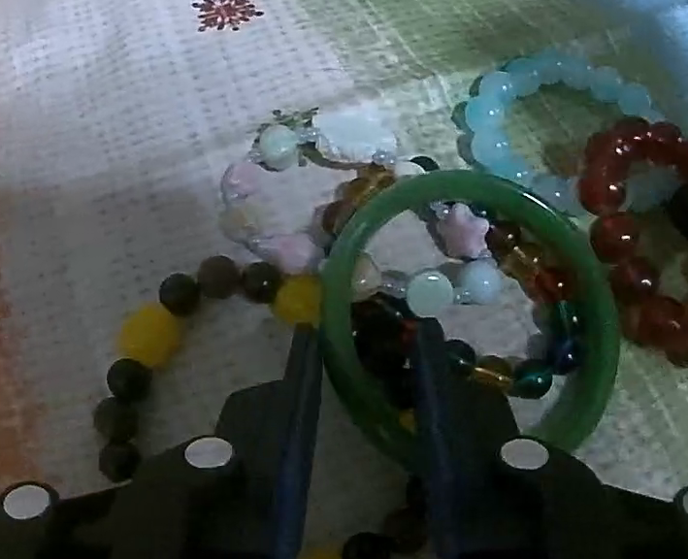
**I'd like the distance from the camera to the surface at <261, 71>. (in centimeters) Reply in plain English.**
The surface at <261, 71> appears at a camera distance of 17.2 cm.

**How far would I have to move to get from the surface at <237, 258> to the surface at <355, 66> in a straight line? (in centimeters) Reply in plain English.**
The surface at <355, 66> lies at a distance from the surface at <237, 258> of about 7.3 cm.

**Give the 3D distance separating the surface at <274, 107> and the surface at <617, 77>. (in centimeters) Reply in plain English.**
The distance of the surface at <274, 107> from the surface at <617, 77> is about 11.7 cm.

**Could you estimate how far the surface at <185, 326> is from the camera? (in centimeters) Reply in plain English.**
The depth at the surface at <185, 326> is 13.7 cm.

